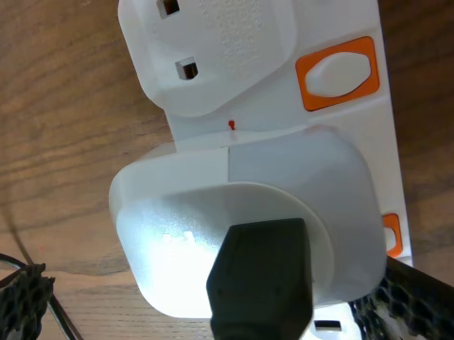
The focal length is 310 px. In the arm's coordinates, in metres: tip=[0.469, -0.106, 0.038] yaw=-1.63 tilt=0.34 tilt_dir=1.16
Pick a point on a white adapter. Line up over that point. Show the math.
White adapter: at (260, 70)
Where the gripper would land: (182, 281)
Gap right in the image ~ 0.017 m
Gap up in the image ~ 0.062 m
Image right, in the arm's axes = (cos(yaw), sin(yaw)) = (cos(-1.63), sin(-1.63)) = (-0.059, -0.998)
Image up, in the arm's axes = (-sin(yaw), cos(yaw)) = (0.998, -0.059)
Move = gap right * image right + gap up * image up = 0.017 * (-0.059, -0.998) + 0.062 * (0.998, -0.059) = (0.061, -0.021) m
Target = tip + move = (0.469, -0.106) + (0.061, -0.021) = (0.530, -0.127) m
Length of the move = sqrt(0.061**2 + (-0.021)**2) = 0.065 m
Lined up before moving (within 0.02 m)? 0.065 >= 0.02, so no
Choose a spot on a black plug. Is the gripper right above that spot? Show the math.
Black plug: at (258, 280)
Where the gripper would land: (182, 281)
Gap right in the image ~ 0.024 m
Gap up in the image ~ 0.031 m
Image right, in the arm's axes = (cos(yaw), sin(yaw)) = (cos(-1.63), sin(-1.63)) = (-0.059, -0.998)
Image up, in the arm's axes = (-sin(yaw), cos(yaw)) = (0.998, -0.059)
Move = gap right * image right + gap up * image up = 0.024 * (-0.059, -0.998) + 0.031 * (0.998, -0.059) = (0.030, -0.026) m
Target = tip + move = (0.469, -0.106) + (0.030, -0.026) = (0.499, -0.132) m
Length of the move = sqrt(0.030**2 + (-0.026)**2) = 0.040 m
Lined up (within 0.02 m)? 0.040 >= 0.02, so no
